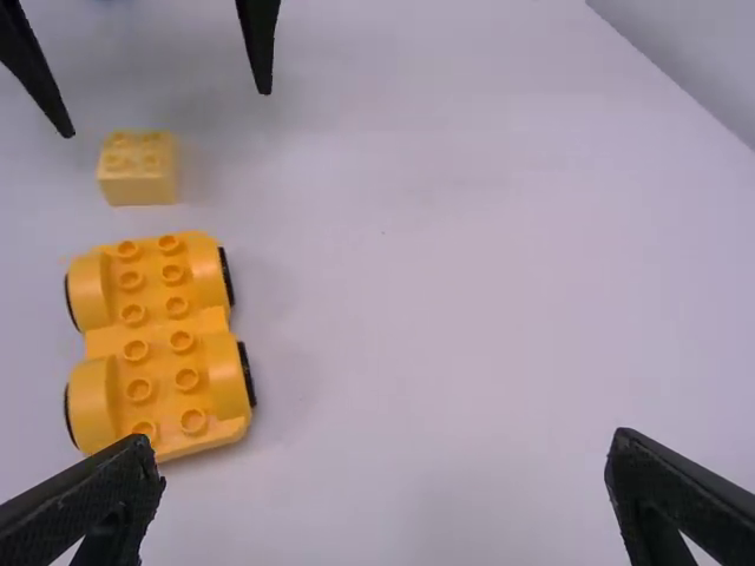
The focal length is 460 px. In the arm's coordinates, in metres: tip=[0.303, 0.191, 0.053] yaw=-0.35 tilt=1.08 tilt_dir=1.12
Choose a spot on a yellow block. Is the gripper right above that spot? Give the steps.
Yellow block: pixel (163, 374)
Where the gripper would land: (337, 527)
Error right in the image: about -0.069 m
Error up in the image: about 0.046 m
Image right, in the arm's axes = (cos(yaw), sin(yaw)) = (cos(-0.35), sin(-0.35)) = (0.939, -0.343)
Image up, in the arm's axes = (-sin(yaw), cos(yaw)) = (0.343, 0.939)
Move = error right * image right + error up * image up = -0.069 * (0.939, -0.343) + 0.046 * (0.343, 0.939) = (-0.049, 0.067) m
New position = tip + move = (0.303, 0.191) + (-0.049, 0.067) = (0.254, 0.258) m
Length of the move = sqrt((-0.049)^2 + 0.067^2) = 0.083 m
Lined up (within 0.02 m)? 0.083 >= 0.02, so no
